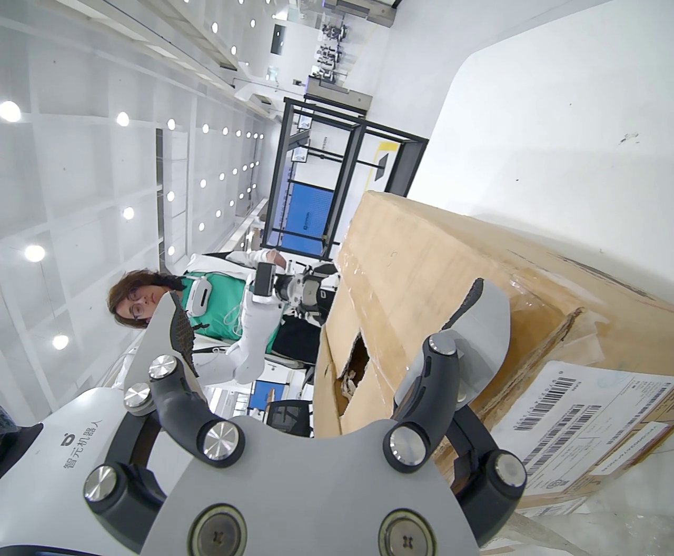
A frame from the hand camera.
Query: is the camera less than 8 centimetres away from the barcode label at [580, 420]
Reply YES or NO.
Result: NO
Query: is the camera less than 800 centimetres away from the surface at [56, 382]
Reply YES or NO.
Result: YES
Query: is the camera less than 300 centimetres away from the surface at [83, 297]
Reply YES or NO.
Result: NO
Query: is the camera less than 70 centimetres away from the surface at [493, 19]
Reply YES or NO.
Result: NO
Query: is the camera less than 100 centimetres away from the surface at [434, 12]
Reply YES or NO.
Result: NO
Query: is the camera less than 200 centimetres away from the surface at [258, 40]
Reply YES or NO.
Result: NO
